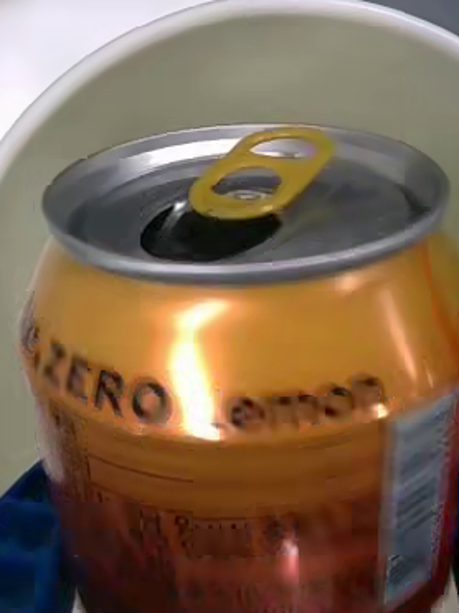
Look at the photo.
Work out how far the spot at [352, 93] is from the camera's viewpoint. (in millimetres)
About 217 millimetres.

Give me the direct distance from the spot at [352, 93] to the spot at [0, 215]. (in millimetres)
About 122 millimetres.

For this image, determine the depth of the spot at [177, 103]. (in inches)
About 8.6 inches.

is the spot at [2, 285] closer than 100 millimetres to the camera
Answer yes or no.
No.

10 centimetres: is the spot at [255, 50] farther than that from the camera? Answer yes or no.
Yes.

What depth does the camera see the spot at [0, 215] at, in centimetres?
About 19.5 centimetres.

